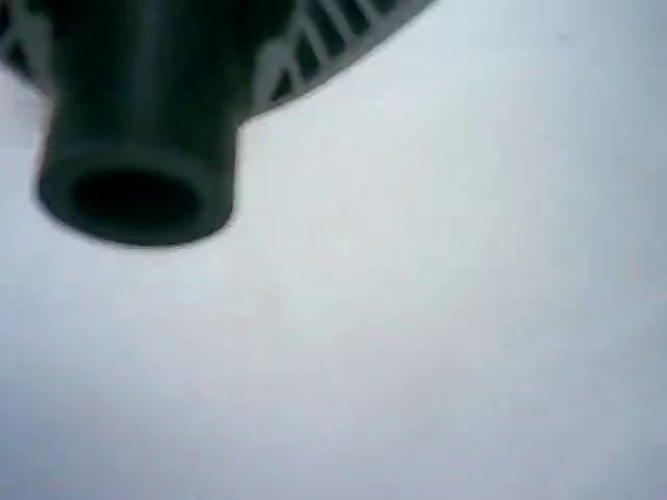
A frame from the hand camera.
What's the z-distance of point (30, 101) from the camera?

I'd estimate 16.0 centimeters.

